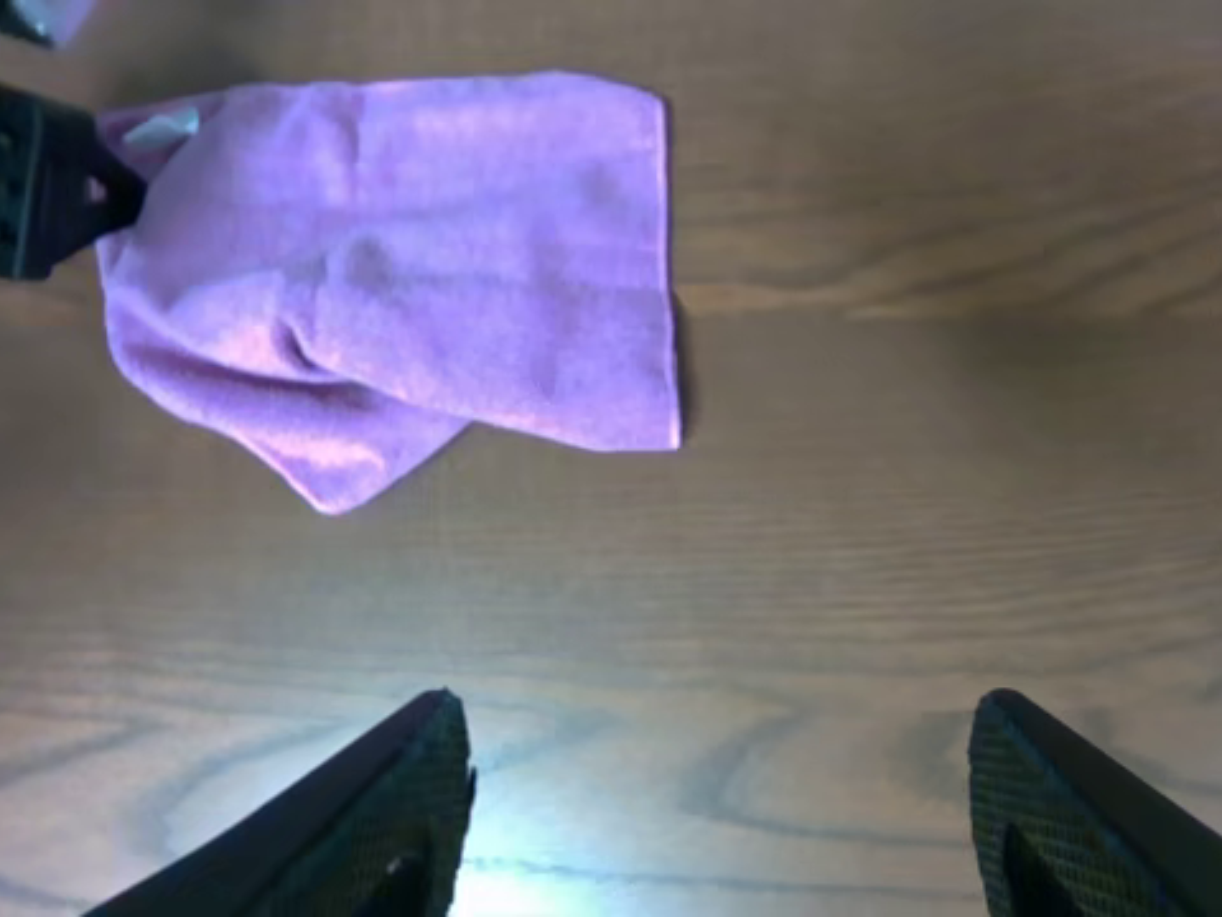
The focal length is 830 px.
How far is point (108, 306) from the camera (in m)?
0.36
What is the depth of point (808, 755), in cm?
35.1
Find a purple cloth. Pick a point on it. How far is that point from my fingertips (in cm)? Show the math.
Where the fingertips would meet: pixel (708, 758), depth ≈ 9.5 cm
Purple cloth: pixel (388, 266), depth ≈ 34.9 cm
Ahead = object depth − fingertip depth = 34.9 − 9.5 = 25.4 cm
Right of the fingertips ≈ -13.7 cm
Down from the fingertips ≈ -11.5 cm
Total distance = √(ahead² + right² + down²) = √(25.4² + (-13.7)² + (-11.5)²) = 31.1 cm
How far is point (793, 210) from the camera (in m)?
0.40
